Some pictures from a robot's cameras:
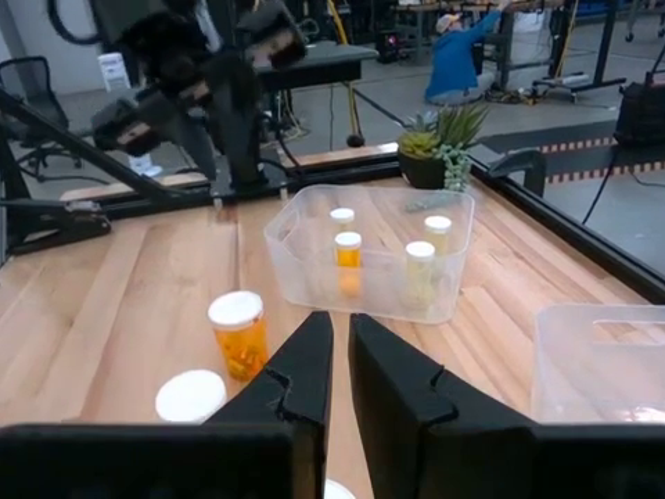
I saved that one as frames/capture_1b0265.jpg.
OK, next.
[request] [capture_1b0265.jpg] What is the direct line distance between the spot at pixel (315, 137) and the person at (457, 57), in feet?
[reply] 5.4 feet
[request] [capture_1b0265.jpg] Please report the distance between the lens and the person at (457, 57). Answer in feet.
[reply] 13.2 feet
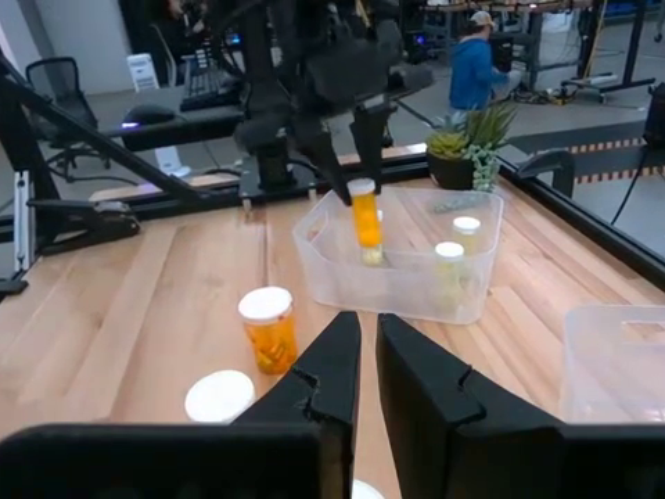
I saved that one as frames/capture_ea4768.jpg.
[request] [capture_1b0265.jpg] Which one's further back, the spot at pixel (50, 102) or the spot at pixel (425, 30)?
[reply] The spot at pixel (425, 30)
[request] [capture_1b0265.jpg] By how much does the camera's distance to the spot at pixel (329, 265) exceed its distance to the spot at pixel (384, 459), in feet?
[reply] 1.1 feet
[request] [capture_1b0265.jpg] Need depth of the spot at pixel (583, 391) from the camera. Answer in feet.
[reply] 1.2 feet
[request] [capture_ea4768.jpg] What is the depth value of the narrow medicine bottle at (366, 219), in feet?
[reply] 1.4 feet
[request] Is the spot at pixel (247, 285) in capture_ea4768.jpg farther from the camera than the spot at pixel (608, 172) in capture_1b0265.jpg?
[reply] No
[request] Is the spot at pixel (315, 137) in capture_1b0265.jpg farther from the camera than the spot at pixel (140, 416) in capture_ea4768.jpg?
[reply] Yes
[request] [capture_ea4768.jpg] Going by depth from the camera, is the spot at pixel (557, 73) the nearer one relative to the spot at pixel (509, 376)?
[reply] No
